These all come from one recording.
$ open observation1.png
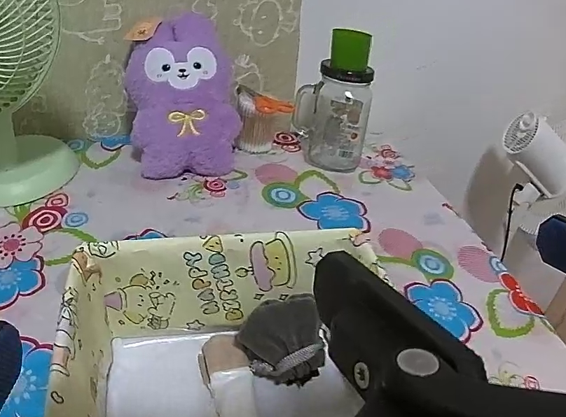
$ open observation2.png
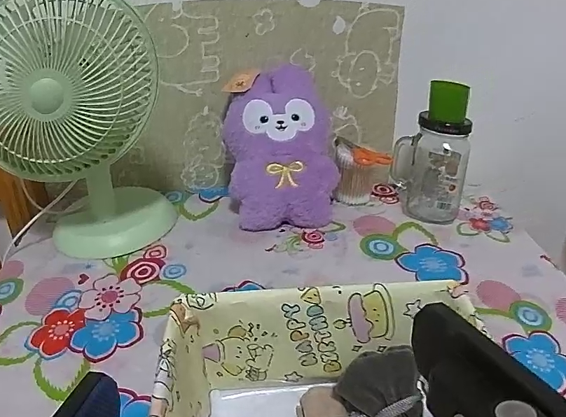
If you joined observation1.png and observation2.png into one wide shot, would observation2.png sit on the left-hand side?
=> Yes.
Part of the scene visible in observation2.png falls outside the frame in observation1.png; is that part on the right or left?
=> Left.
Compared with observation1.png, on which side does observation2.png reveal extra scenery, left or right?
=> Left.
